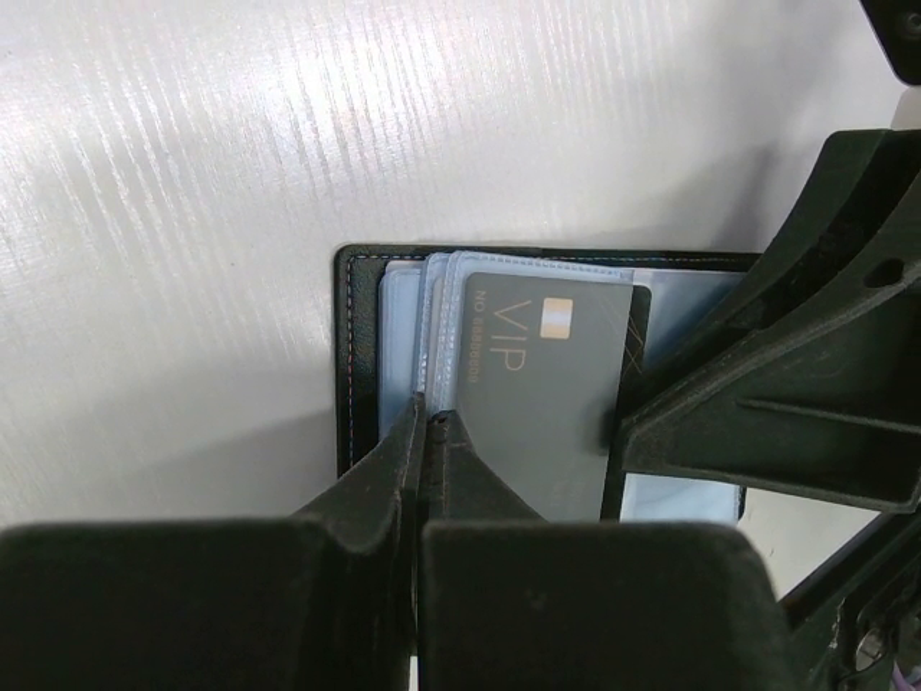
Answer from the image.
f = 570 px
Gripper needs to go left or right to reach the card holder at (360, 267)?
left

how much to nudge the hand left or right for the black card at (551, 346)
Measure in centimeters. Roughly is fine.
right 3

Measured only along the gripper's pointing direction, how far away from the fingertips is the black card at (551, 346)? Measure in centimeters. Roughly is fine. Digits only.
2

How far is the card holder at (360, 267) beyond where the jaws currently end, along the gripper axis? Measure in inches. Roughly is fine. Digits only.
1

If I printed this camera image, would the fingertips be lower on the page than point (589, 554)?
no

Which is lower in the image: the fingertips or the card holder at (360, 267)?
the fingertips

